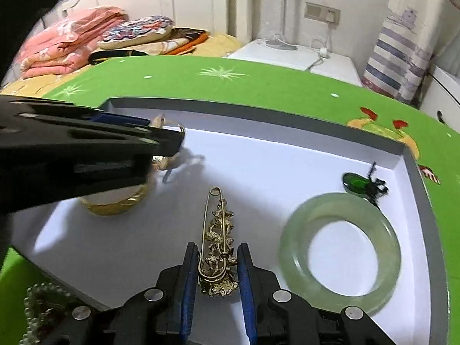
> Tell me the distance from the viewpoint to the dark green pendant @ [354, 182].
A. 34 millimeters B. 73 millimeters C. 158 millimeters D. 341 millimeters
C. 158 millimeters
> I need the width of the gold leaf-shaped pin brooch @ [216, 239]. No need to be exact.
18 millimeters
